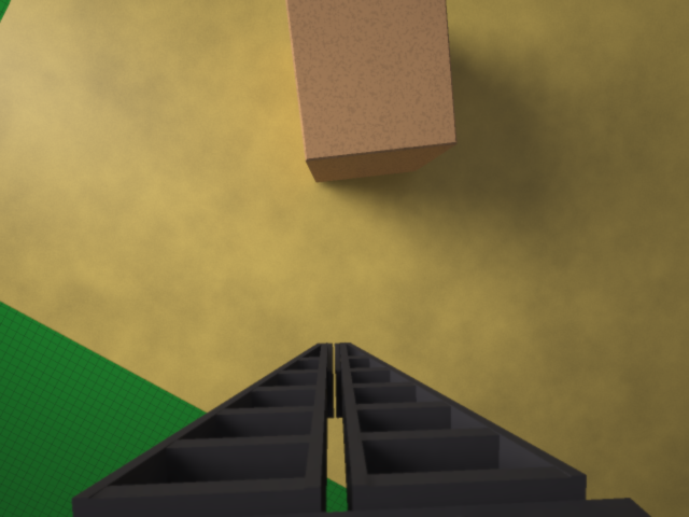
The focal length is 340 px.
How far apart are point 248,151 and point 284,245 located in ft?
0.209

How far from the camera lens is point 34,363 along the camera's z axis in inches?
43.82

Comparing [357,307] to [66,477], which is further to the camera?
[66,477]

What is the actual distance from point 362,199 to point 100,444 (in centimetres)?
142.6

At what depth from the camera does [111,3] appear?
20.2 centimetres

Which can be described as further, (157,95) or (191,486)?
(157,95)

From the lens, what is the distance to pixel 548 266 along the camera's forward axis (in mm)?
226

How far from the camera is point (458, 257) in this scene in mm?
224

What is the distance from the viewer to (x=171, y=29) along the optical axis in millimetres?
205

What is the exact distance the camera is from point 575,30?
211mm

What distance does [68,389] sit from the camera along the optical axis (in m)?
1.125

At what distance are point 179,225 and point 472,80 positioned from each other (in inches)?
8.22

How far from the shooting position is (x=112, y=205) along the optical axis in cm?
21.5

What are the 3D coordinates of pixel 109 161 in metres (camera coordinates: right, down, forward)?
(-0.148, -0.061, 0.212)

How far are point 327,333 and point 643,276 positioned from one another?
0.218 metres

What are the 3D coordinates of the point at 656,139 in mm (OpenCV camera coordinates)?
(203, -78, 219)

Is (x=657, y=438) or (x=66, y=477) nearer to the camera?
(x=657, y=438)
